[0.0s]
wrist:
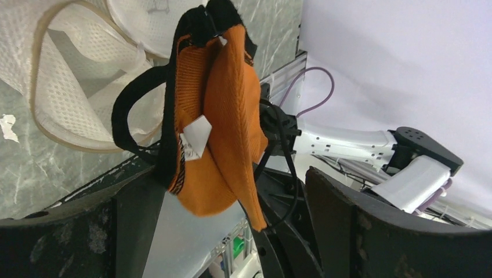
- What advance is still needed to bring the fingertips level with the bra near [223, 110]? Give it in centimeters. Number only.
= 1.2
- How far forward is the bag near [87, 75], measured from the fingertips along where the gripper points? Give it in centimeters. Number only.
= 16.7
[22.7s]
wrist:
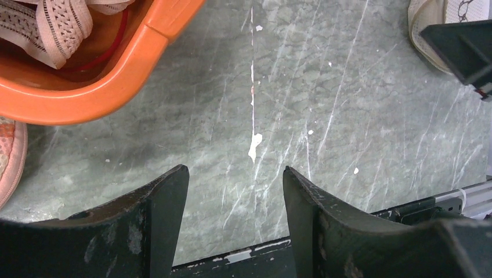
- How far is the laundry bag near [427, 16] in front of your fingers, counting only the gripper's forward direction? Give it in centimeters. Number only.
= 31.3
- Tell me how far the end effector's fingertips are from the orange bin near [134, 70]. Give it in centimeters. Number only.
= 7.8
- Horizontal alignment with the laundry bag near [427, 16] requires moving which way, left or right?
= right
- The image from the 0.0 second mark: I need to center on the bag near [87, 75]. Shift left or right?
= left
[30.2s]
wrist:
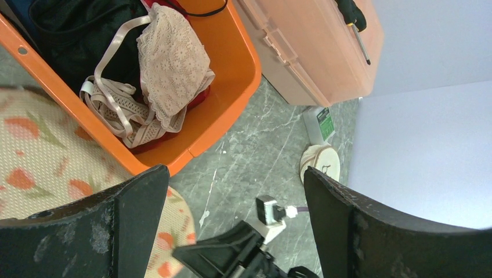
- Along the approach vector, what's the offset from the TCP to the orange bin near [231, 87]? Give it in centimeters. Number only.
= 26.5
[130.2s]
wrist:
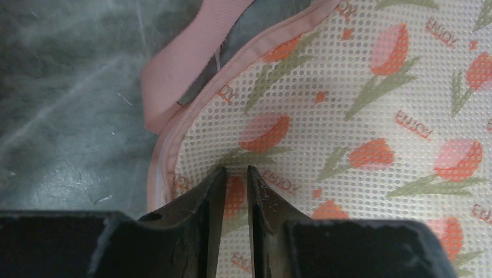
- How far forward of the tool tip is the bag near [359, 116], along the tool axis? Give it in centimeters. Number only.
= 1.6
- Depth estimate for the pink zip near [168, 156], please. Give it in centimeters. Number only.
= 13.0
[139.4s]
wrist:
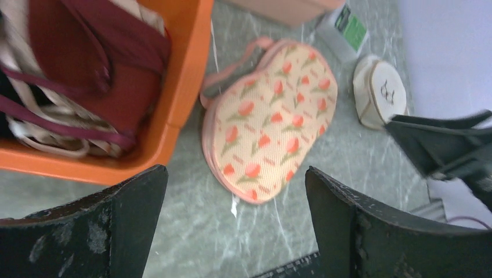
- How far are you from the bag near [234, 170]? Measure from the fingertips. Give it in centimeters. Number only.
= 24.1
